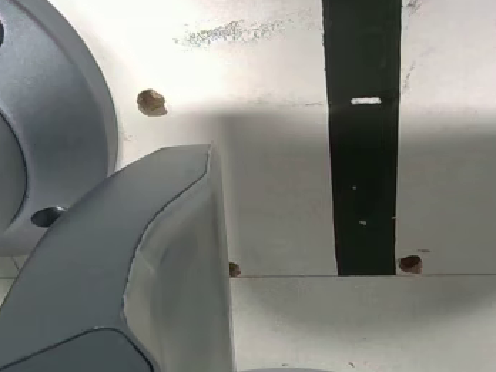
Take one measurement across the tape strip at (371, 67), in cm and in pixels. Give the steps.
True size ≈ 2.0 cm
Edge pixels: (325, 67), (399, 67)
Size in the image = 399 − 325 = 74 px
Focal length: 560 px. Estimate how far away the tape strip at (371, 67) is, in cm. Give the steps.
Distance = focal length × true size / size in the image = 560 × 2.0 / 74 = 15.1 cm
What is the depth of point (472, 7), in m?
0.140
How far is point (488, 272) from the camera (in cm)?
19.0
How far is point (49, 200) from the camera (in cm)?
17.4
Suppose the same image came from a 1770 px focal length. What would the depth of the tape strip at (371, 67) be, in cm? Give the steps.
Distance = focal length × true size / size in the image = 1770 × 2.0 / 74 = 47.8 cm
